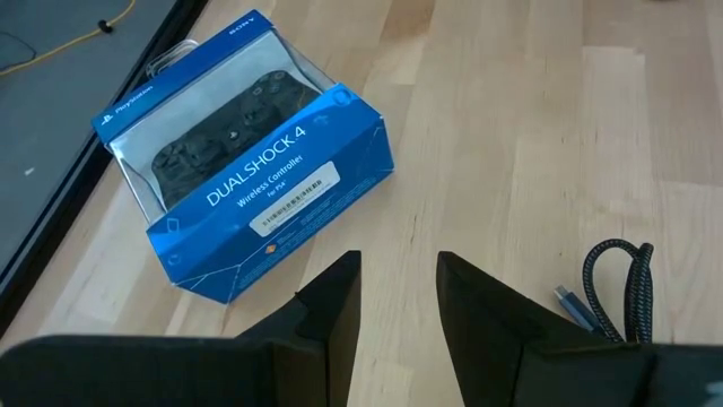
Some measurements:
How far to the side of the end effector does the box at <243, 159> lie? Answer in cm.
From here, 9.4 centimetres to the left.

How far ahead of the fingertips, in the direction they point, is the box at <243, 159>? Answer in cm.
14.9 centimetres or so.

